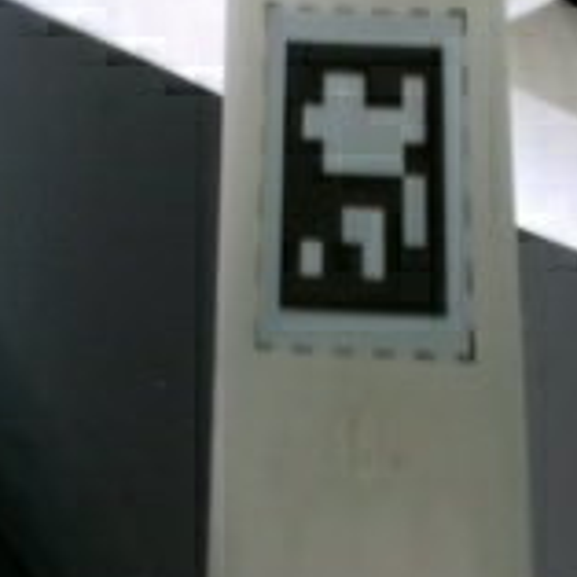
Prompt: how far is it point [218, 49] to point [64, 49]
Measure in centimeters. Digits only.
Response: 6.3

Prompt: Estimate the camera's range to point [1, 446]. Measure in centimeters. Digits only.
Response: 25.2

Prompt: Checking: how far is point [218, 49] from my camera right now, in centimeters? Digits only.
Response: 12.4

Prompt: Is point [97, 303] less than 48 centimetres from the camera? Yes or no?
Response: Yes

